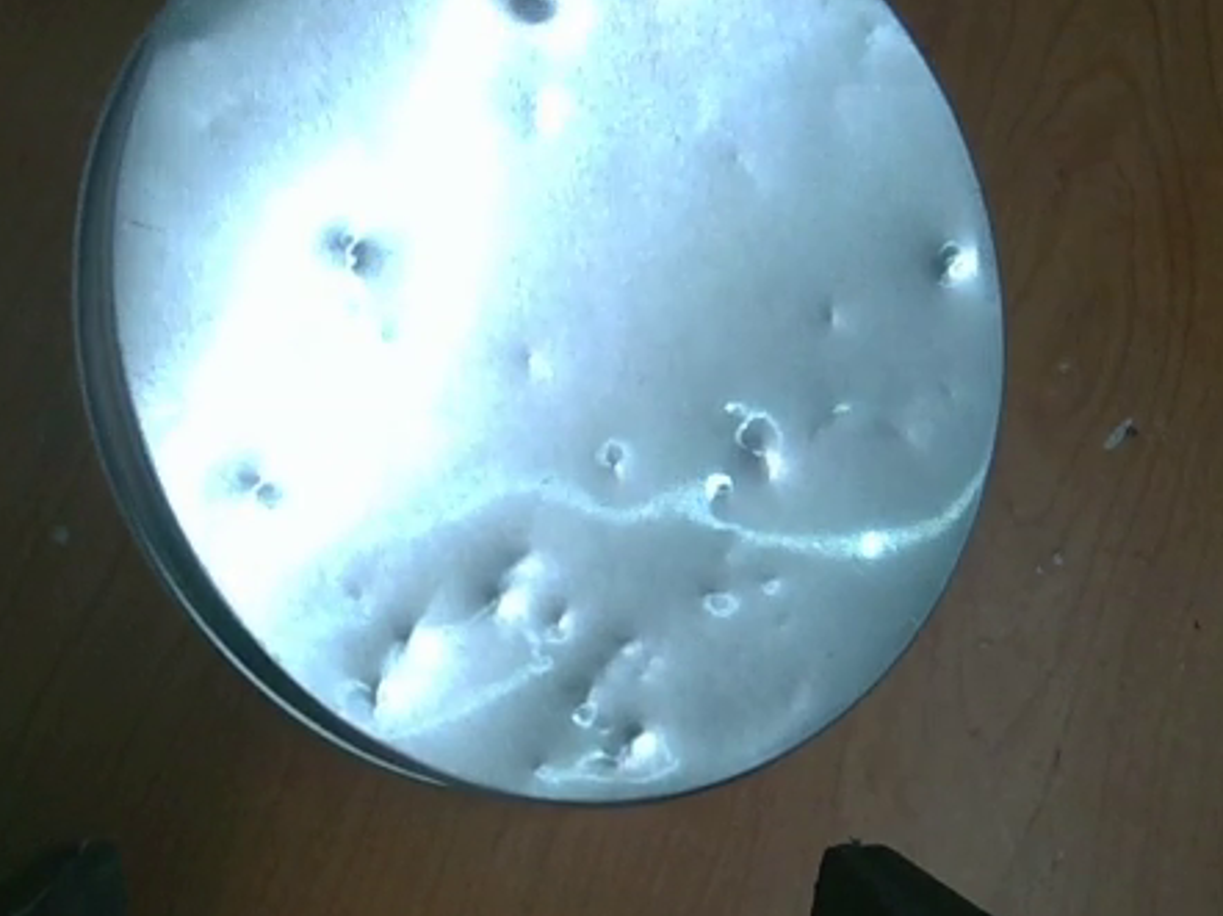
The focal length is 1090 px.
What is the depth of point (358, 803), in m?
0.211
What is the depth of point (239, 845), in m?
0.207
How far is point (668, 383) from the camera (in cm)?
9.2
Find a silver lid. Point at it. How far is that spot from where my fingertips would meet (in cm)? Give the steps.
Where the fingertips would meet: pixel (473, 915), depth ~ 9.5 cm
Silver lid: pixel (540, 283), depth ~ 9.0 cm
Ahead = object depth - fingertip depth = 9.0 - 9.5 = -0.5 cm
Right of the fingertips ~ 0.6 cm
Down from the fingertips ~ -5.5 cm
Distance = sqrt(ahead**2 + right**2 + down**2) = sqrt((-0.5)**2 + 0.6**2 + (-5.5)**2) = 5.6 cm
